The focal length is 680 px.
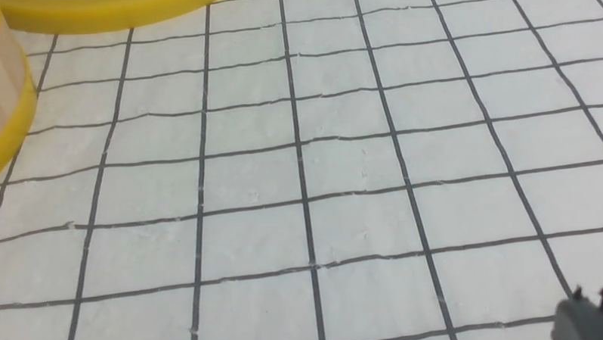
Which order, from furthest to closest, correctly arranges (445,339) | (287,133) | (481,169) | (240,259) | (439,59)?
(439,59) > (287,133) > (481,169) > (240,259) > (445,339)

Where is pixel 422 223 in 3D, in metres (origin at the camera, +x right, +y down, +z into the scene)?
(0.052, 0.023, 0.292)

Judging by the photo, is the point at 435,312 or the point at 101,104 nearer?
the point at 435,312

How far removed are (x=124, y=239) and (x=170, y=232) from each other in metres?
0.020

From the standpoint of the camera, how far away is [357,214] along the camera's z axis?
0.300 metres

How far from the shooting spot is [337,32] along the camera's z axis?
0.415 metres

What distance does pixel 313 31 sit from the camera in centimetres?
41.9

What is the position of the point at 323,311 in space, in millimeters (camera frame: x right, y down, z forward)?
(8, 55, 264)

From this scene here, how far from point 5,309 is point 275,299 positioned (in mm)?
110

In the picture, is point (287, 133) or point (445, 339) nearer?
point (445, 339)

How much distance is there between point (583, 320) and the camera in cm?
9.8

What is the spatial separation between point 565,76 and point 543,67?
13 mm

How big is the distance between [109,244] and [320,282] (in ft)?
0.318

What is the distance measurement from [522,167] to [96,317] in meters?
0.195

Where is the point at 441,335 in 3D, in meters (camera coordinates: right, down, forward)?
(0.052, 0.061, 0.250)

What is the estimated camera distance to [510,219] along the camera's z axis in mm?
288

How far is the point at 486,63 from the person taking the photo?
37.3 centimetres

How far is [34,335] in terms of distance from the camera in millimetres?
272

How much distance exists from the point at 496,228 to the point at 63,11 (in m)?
0.302

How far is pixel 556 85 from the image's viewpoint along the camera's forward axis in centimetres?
35.2

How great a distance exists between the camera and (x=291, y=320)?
263 mm

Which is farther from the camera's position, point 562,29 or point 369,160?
point 562,29

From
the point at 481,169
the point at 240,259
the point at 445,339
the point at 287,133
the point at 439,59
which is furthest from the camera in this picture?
the point at 439,59
